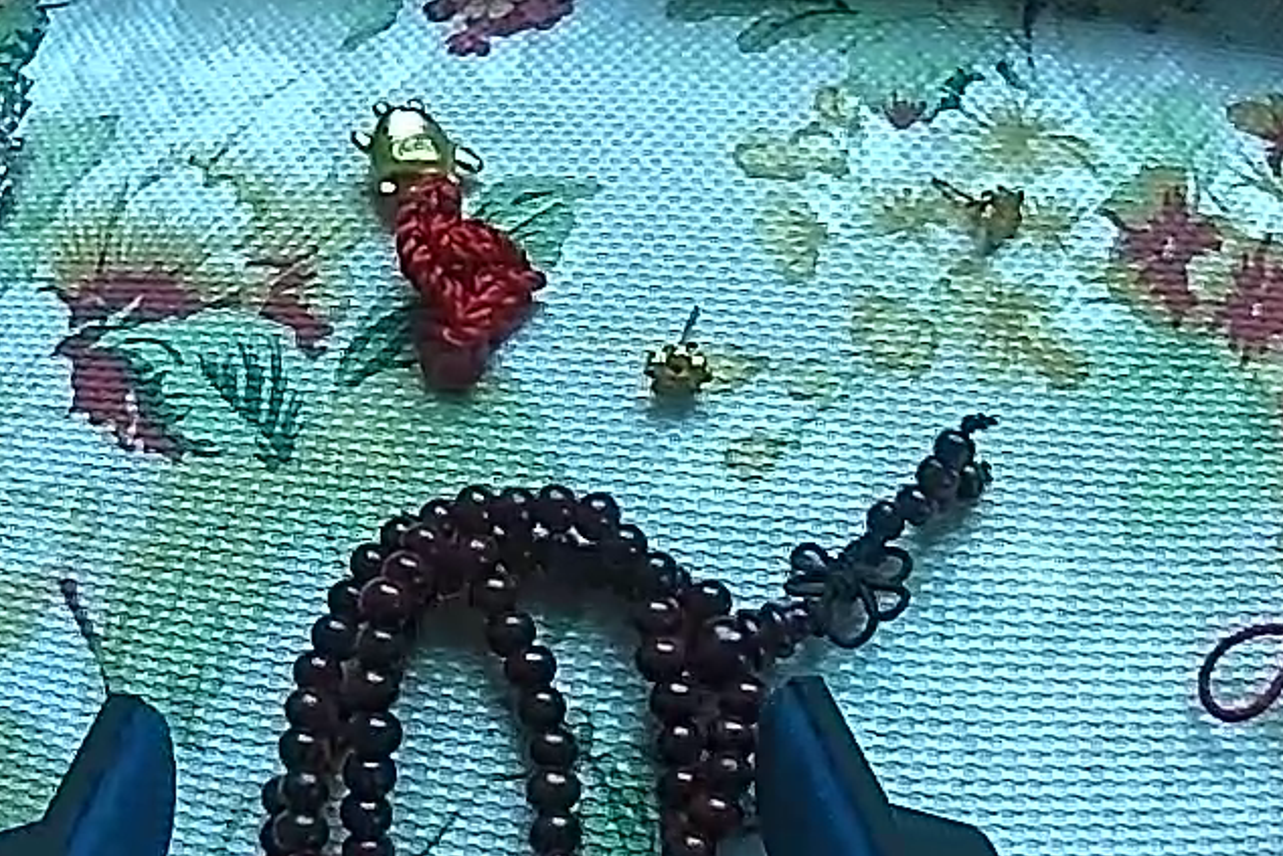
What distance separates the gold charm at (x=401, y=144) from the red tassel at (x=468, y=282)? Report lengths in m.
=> Approximately 0.03m.
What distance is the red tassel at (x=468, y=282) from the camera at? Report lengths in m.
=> Approximately 0.16m.
